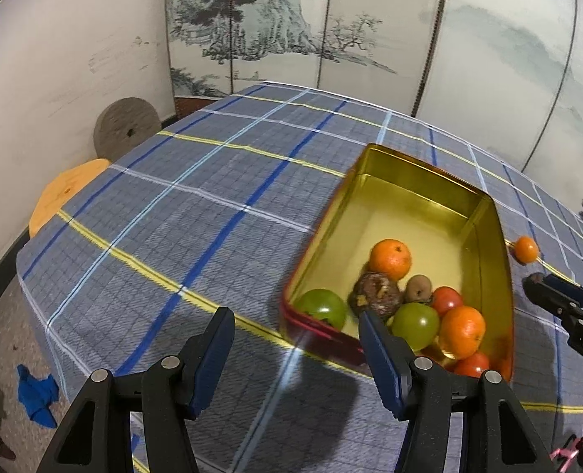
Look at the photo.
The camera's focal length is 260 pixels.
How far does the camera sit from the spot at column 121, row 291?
Somewhere near 18.5 cm.

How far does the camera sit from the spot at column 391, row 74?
Somewhere near 74.9 cm.

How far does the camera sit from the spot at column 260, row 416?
Somewhere near 13.5 cm.

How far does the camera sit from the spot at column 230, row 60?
Somewhere near 109.4 cm.

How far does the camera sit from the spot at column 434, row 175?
Somewhere near 26.8 cm.

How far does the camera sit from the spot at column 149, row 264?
Somewhere near 20.7 cm.

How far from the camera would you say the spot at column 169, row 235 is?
That's 23.0 cm.

